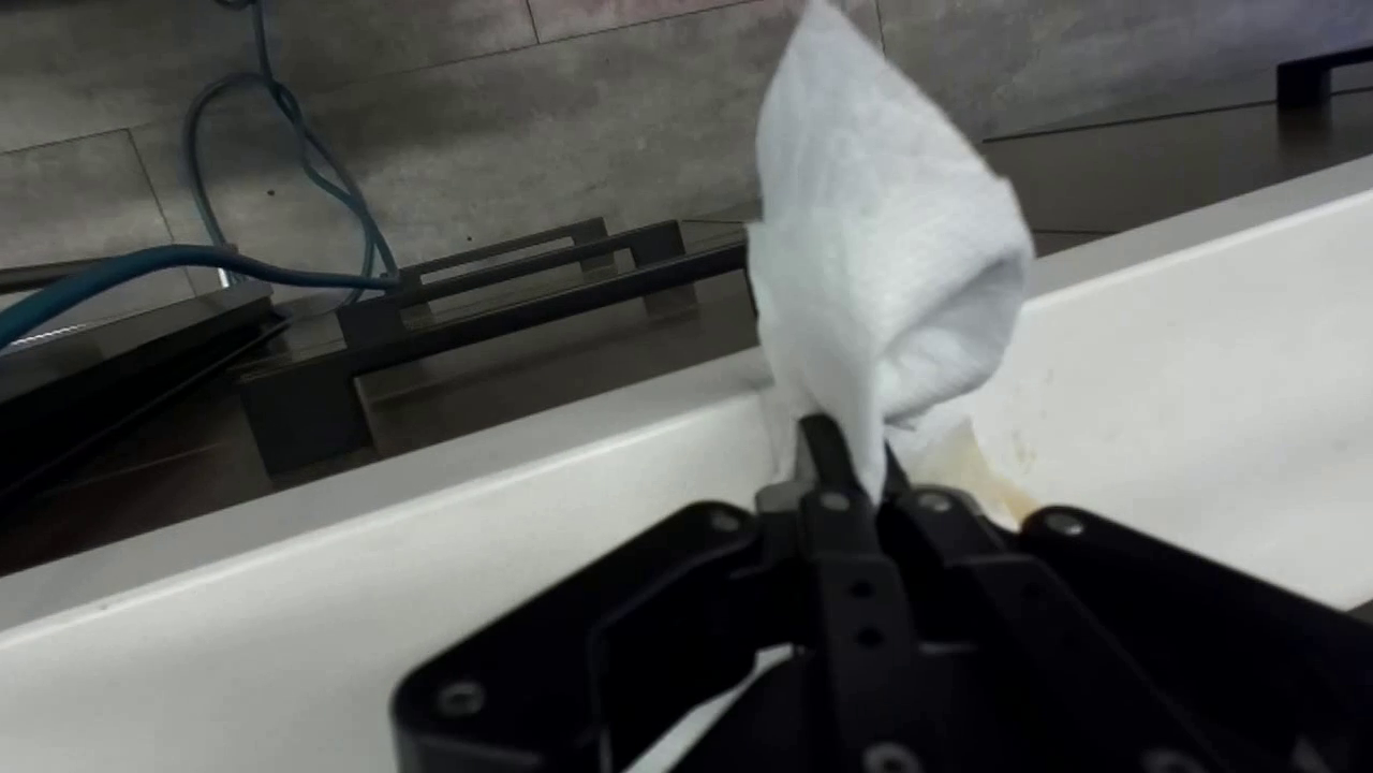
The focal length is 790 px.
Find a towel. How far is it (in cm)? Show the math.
Position in the image: (868, 214)
Edge pixels: (747, 239), (1028, 267)
Span in pixels = √((1028 - 747)² + (267 - 239)²) = 282 px
Physical span ≈ 5.5 cm
Depth = focal length × physical span / span in pixels = 790 × 5.5 / 282 = 15.4 cm
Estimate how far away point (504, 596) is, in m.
0.181
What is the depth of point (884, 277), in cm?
14.3
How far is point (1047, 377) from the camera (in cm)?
21.3
